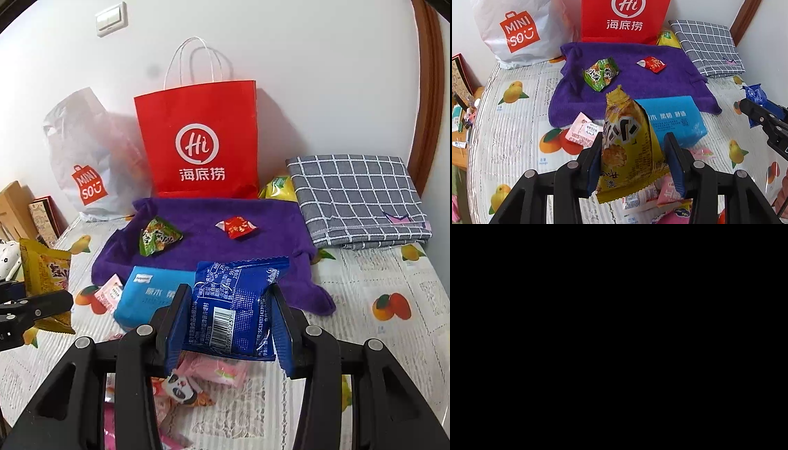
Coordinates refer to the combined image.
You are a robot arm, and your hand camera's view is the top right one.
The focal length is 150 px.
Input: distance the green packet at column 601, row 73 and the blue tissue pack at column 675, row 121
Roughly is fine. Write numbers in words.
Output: Eighteen centimetres.
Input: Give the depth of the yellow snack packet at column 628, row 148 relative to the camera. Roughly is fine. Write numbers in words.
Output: Nine centimetres.
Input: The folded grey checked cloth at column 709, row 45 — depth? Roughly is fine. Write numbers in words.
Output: Fifty centimetres.
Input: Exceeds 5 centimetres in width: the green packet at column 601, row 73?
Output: Yep.
